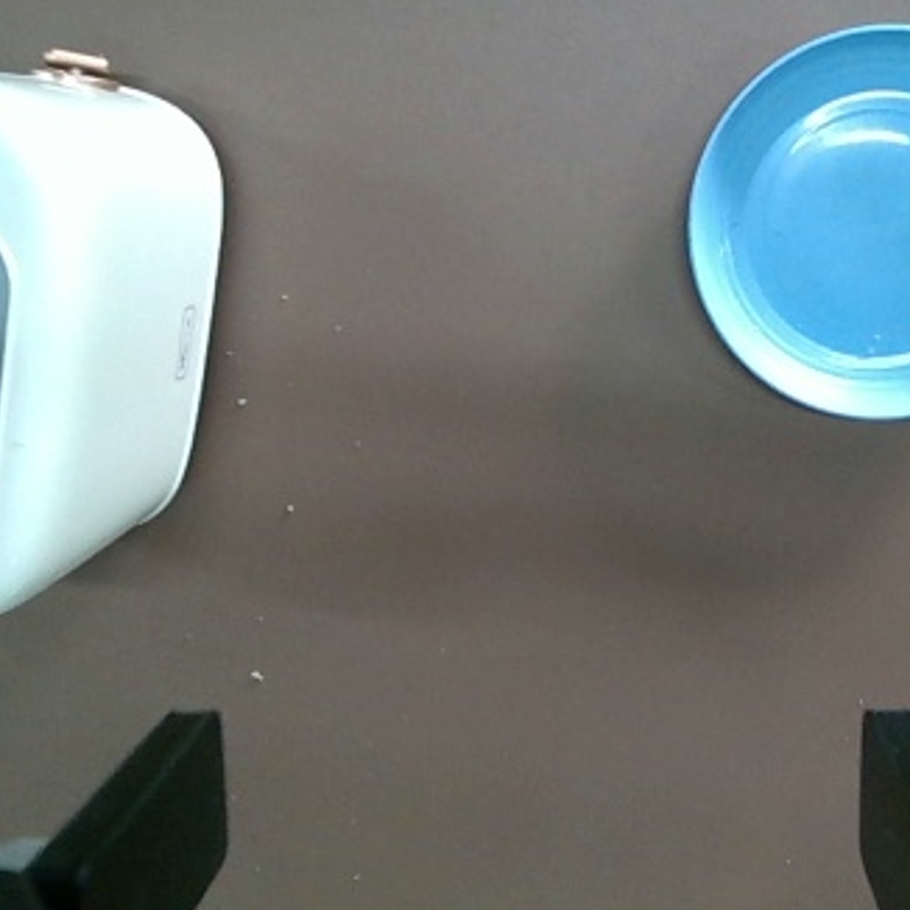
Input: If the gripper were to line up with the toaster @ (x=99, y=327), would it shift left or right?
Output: From what I can see, left.
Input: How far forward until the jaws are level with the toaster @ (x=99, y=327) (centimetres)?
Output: About 28.1 centimeters, forward only.
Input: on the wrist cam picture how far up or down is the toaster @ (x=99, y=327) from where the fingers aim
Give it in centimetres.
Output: Estimate: 3.6 centimeters up.
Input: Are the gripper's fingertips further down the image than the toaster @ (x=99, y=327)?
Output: Yes.
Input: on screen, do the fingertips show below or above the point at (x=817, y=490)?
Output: The fingertips appear below the point at (x=817, y=490) in the shot.
